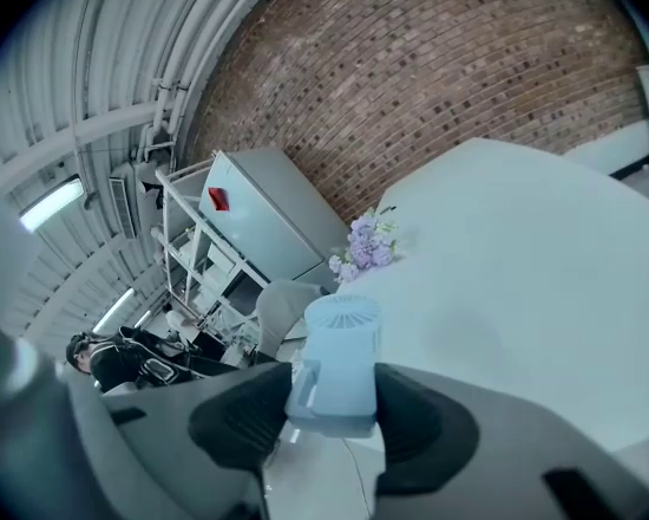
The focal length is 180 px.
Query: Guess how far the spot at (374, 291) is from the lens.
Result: Depth: 0.346 m.
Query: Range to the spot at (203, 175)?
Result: It's roughly 1.414 m from the lens.
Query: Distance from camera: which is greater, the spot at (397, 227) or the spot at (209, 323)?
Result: The spot at (209, 323) lies farther out.
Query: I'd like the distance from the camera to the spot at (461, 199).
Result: Roughly 0.365 m.
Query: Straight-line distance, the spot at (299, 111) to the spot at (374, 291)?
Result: Somewhere around 1.437 m.
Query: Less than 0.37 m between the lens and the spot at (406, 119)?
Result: No.
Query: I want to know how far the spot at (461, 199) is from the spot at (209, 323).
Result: Straight line: 3.436 m.
